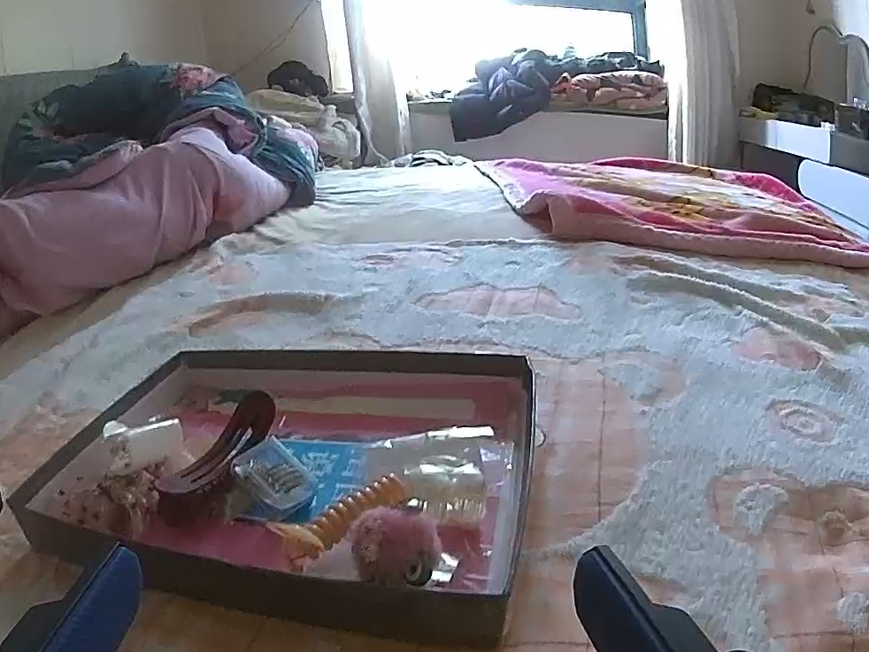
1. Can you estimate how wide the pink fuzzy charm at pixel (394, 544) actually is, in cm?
3.8
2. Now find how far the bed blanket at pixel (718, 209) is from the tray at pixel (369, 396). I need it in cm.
85.4
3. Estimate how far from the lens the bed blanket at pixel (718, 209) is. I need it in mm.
811
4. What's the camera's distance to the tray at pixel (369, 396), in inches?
16.7
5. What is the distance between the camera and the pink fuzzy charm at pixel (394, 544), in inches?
8.7
